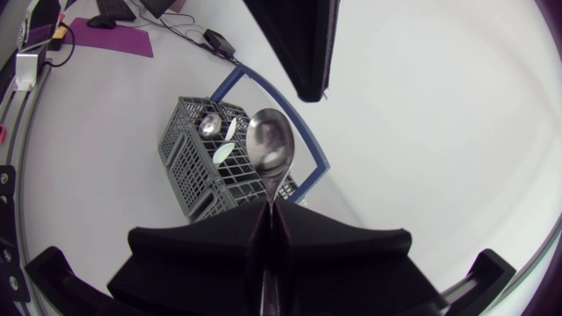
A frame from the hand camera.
### Farther one, the point at 327,12 or the point at 263,58?
point at 263,58

### Distance from the point at 322,43 to the spoon at 269,144? (in centimetres)
6.0

### is the point at 428,132 more distant from the lens than the point at 322,43
yes

